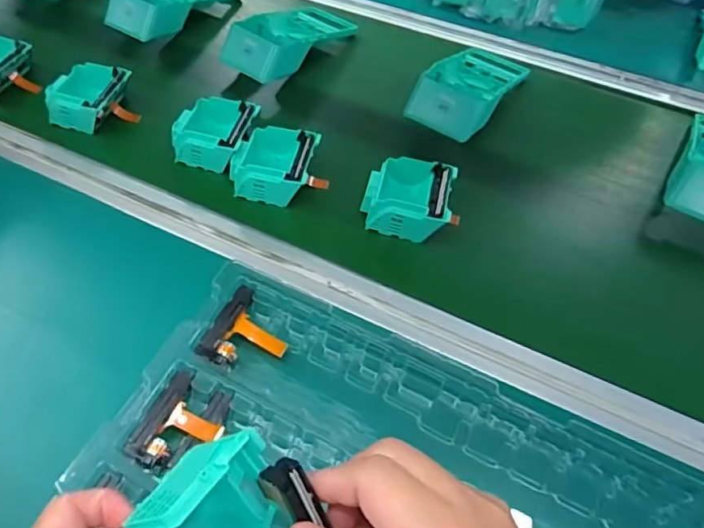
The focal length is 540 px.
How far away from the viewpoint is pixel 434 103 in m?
0.591

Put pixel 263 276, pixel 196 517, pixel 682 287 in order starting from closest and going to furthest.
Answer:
pixel 196 517 → pixel 263 276 → pixel 682 287

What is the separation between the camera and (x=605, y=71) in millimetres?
737

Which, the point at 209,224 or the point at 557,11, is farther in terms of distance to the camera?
the point at 557,11

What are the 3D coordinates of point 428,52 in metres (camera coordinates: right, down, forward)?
(0.103, -0.291, 0.737)

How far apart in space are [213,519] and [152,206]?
0.328 metres

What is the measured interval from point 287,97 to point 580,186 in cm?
61.1

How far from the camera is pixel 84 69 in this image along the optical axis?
58.4 centimetres

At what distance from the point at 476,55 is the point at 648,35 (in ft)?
0.887

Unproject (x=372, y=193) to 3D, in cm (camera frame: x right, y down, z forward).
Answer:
(1.8, -6.8, 51.9)

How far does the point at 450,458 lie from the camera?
1.343ft

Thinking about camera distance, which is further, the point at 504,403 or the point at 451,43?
the point at 451,43

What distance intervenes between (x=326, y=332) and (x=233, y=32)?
396mm

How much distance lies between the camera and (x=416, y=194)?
55.1 cm

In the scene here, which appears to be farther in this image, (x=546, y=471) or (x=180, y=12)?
(x=180, y=12)

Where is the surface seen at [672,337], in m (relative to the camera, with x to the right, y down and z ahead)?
(0.464, 0.105, 0.840)

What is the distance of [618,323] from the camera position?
926 millimetres

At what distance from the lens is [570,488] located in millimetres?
399

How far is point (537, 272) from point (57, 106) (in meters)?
0.859

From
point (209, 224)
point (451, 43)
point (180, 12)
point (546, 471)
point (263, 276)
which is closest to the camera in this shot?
point (546, 471)

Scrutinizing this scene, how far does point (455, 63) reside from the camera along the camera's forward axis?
674 mm

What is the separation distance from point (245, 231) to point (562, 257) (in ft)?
2.343

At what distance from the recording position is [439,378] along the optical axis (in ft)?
1.398
